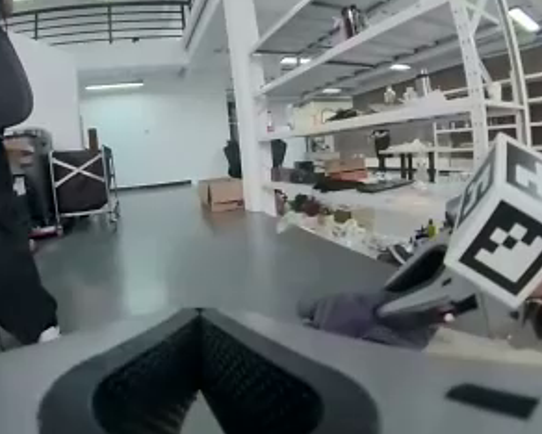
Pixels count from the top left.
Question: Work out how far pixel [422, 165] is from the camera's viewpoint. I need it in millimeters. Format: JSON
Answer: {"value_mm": 1772}

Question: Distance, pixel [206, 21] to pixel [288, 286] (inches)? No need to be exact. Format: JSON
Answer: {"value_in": 131}

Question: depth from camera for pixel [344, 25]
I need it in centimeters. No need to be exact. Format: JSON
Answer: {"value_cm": 137}

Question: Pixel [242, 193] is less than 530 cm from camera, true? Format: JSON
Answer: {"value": true}

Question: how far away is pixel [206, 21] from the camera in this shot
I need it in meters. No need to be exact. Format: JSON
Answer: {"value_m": 2.95}

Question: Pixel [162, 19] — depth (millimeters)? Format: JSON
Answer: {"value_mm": 4065}

